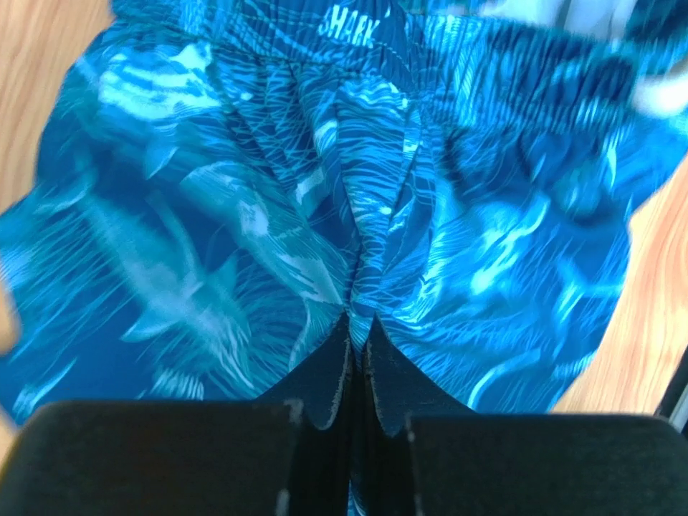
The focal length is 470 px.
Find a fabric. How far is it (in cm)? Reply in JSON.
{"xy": [367, 158], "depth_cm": 18.8}
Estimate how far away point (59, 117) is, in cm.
19.2
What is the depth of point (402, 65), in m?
0.19
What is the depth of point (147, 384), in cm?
22.1
